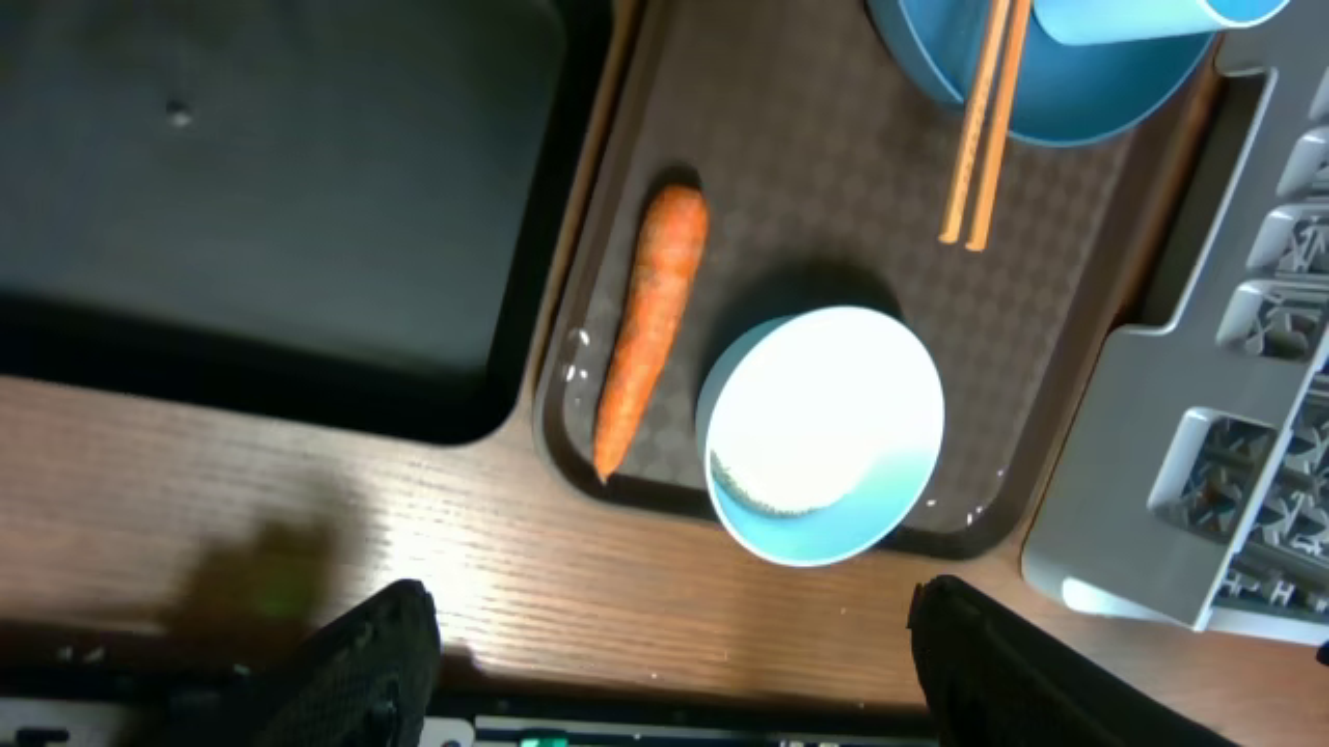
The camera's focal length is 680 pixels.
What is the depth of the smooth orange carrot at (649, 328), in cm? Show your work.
Physical span ~ 12.8 cm
Endpoints: (614, 470), (685, 188)
Span in pixels = sqrt((685 - 614)**2 + (470 - 188)**2) = 291 px
Distance from the camera = focal length * physical span / span in pixels = 680 * 12.8 / 291 = 29.9 cm
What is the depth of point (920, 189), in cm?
33.7
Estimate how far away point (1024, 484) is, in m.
0.395
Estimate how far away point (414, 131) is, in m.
0.259
